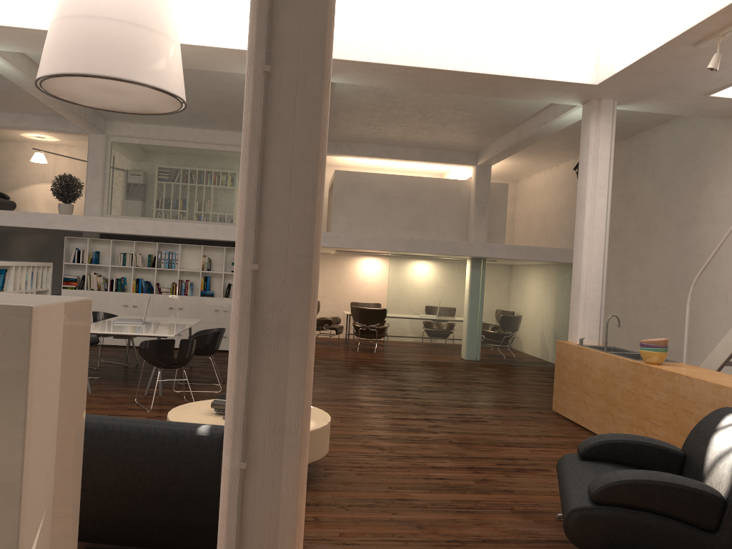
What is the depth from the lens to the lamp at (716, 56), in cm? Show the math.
Edges: (720, 39), (708, 69)
True size across the view ≈ 37.2 cm
Apparent size = √((720 − 708)² + (69 − 39)²) = 32 px
Focal length ≈ 630 px
Distance from the camera = focal length × true size ÷ apparent size = 630 × 37.2 ÷ 32 = 732.4 cm
